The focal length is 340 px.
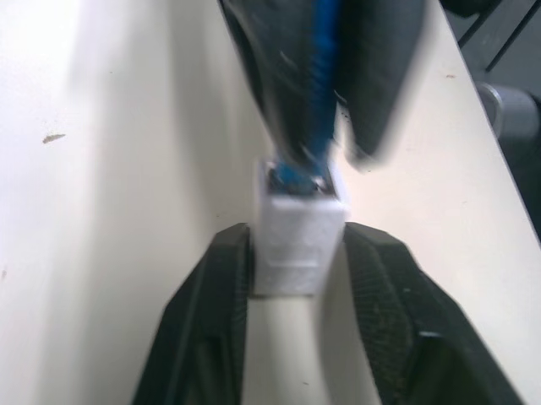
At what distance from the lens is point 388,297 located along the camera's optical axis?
0.067 m

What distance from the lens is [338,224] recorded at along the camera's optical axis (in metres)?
0.082

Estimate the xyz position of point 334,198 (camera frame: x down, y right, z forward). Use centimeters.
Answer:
(-0.1, 1.5, 8.0)

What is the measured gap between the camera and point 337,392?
8.6 centimetres

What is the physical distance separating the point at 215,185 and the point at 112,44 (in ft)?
0.287

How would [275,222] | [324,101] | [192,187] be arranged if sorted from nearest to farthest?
1. [324,101]
2. [275,222]
3. [192,187]

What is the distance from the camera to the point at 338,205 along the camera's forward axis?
79 mm

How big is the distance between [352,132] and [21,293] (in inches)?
3.93

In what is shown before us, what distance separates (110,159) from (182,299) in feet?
0.236

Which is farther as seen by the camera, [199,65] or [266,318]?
[199,65]

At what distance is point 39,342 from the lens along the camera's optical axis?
0.088 metres

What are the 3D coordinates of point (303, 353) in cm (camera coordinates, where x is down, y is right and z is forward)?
(4.1, 0.9, 9.1)

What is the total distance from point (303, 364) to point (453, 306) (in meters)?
0.044

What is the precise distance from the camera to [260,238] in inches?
3.41

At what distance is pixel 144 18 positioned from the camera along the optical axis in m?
0.154

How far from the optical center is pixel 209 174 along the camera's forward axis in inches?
4.65

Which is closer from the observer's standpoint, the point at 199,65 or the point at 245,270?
the point at 245,270

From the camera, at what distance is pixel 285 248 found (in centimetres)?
8.7

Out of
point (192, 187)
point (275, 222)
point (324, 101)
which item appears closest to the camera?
point (324, 101)

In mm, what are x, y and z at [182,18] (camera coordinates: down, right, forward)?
(-88, -42, 156)

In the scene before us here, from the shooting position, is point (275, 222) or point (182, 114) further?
point (182, 114)
